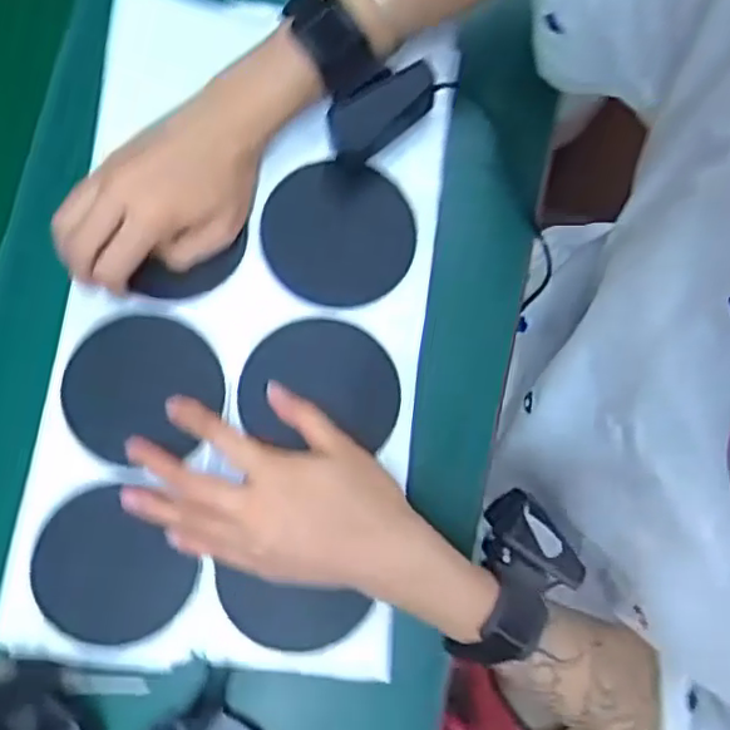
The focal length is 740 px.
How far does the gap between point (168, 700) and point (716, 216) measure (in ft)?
1.333

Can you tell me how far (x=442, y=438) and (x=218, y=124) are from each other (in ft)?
0.883

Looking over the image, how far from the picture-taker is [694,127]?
0.295 metres

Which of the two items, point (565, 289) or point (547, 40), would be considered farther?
point (565, 289)

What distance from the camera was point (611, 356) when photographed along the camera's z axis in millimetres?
361

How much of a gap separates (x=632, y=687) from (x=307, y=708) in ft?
0.644

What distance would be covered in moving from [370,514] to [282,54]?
26.2 cm

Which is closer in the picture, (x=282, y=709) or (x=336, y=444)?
(x=336, y=444)

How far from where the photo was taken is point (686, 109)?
299mm

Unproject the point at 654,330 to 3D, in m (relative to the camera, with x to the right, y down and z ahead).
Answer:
(0.126, -0.015, 0.322)

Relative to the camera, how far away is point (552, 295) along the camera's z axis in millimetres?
543

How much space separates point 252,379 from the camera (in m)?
0.440

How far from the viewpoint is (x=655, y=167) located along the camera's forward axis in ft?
1.071

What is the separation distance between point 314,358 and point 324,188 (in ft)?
0.346

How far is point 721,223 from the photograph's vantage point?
28.3cm

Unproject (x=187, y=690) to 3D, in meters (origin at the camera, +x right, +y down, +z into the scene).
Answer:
(-0.110, 0.201, 0.456)

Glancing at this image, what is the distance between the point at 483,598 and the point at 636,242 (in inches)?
7.94

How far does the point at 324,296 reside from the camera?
44.3cm

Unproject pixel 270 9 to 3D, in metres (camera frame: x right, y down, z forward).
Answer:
(-0.062, -0.232, 0.481)

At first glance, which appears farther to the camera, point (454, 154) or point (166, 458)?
point (454, 154)

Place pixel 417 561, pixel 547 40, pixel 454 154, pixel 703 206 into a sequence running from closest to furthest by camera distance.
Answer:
pixel 703 206, pixel 417 561, pixel 547 40, pixel 454 154

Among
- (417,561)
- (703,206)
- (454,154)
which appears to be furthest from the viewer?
(454,154)

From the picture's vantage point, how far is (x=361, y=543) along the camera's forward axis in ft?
1.255
